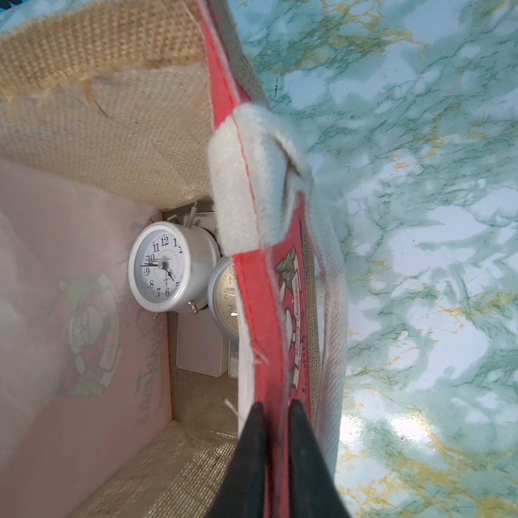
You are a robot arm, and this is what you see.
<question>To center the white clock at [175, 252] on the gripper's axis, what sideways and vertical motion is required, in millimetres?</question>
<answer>left 82 millimetres and down 26 millimetres</answer>
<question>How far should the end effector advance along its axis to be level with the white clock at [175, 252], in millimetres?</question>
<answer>168 millimetres</answer>
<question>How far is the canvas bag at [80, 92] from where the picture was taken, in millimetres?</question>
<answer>121 millimetres</answer>
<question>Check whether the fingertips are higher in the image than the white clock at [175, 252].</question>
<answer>no</answer>
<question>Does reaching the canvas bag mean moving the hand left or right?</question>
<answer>left</answer>
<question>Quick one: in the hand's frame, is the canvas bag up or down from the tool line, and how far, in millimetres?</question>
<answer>up 90 millimetres</answer>
